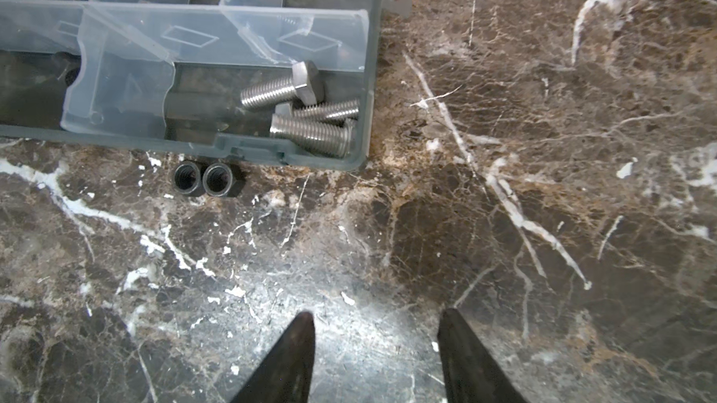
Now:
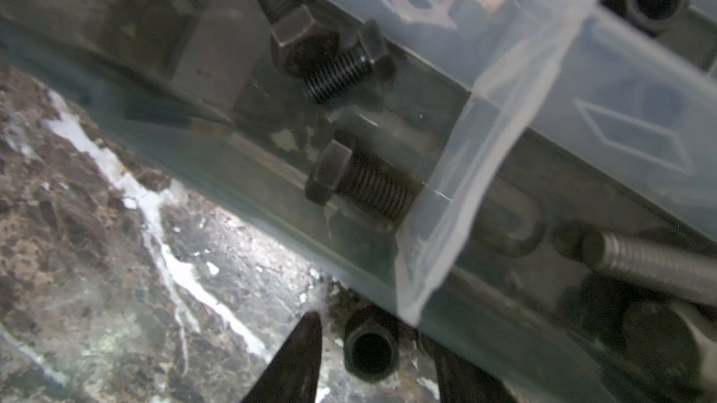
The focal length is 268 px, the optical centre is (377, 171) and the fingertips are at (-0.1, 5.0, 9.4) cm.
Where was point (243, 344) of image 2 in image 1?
[118, 226]
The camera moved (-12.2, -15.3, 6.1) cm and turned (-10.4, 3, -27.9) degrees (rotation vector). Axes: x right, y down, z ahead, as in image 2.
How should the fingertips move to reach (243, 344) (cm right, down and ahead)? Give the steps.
Same point in image 1: (118, 226)
Lens distortion: small
With the camera's turn undone = (118, 226) rotated by (10.4, -3, 27.9) degrees = (100, 40)
Disparity in y = 40 − 344 = -304 px
Pixels from centre = 40 − 171 = -131 px
Depth = (focal length × move down − pixels from centre × move ahead) ÷ disparity = (268 × (-15.3) − (-131) × 6.1) ÷ (-304) = (-4100.4 − (-799.1)) ÷ (-304) = -3301.3 ÷ (-304) = 10.9 cm
Right of the camera ≈ -5.5 cm
Down from the camera ≈ 6.6 cm
Offset = (right, down, depth) − fingertips = (-5.5, 6.6, 10.9) − (-0.1, 5.0, 9.4) = (-5.4, 1.6, 1.5) cm
Would the fingertips close on that exact spot? no
